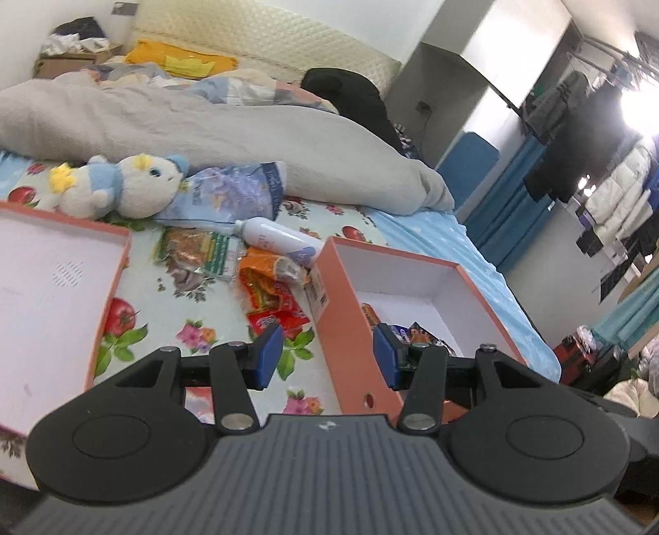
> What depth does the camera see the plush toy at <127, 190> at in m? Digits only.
0.416
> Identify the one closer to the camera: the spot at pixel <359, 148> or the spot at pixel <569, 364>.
spot at pixel <359, 148>
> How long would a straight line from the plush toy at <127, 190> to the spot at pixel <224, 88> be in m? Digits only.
0.684
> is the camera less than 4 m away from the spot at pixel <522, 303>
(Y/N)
Y
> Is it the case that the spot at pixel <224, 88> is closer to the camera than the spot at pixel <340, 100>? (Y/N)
Y
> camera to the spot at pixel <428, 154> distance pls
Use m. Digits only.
2.147
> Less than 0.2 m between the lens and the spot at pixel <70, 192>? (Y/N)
N
